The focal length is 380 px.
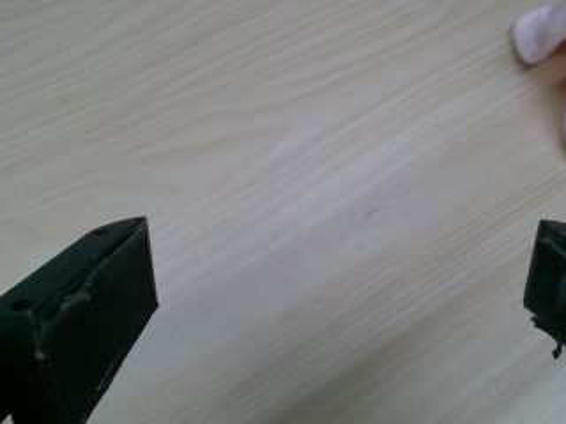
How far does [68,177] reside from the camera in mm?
180

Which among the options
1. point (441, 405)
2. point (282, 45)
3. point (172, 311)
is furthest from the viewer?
point (282, 45)

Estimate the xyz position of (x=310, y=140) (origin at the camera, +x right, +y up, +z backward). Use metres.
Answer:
(0.013, 0.034, -0.180)

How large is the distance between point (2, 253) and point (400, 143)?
0.178 metres

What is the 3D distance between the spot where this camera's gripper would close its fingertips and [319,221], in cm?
4.8

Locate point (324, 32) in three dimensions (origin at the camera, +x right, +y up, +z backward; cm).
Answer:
(2.4, 10.2, -21.6)

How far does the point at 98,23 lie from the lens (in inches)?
9.11

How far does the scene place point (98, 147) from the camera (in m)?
0.186

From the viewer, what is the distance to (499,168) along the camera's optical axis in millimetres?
166

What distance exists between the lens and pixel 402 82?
0.194m

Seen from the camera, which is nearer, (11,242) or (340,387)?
(340,387)

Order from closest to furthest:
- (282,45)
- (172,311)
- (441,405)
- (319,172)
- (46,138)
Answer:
(441,405), (172,311), (319,172), (46,138), (282,45)

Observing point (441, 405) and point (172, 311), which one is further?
point (172, 311)

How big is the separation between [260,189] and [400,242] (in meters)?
0.063

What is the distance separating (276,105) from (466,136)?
0.092 metres

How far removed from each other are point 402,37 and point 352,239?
12.8 centimetres

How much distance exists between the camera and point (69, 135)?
191 millimetres

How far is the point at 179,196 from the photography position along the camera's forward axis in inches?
6.70

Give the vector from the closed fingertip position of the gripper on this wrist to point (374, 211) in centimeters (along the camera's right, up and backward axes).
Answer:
(2.2, 0.7, -4.8)

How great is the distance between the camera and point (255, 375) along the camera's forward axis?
134 mm

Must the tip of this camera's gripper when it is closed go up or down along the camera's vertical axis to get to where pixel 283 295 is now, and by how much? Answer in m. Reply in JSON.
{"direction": "down", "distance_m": 0.026}

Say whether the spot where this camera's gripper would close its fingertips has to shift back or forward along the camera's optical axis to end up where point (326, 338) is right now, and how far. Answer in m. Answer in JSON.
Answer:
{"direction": "forward", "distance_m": 0.026}

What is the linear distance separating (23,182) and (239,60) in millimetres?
121

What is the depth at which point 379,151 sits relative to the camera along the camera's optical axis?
0.572 feet

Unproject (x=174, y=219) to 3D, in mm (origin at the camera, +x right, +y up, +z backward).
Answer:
(-46, -3, -165)

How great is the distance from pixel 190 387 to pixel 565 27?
23.9cm

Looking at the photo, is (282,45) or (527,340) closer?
(527,340)
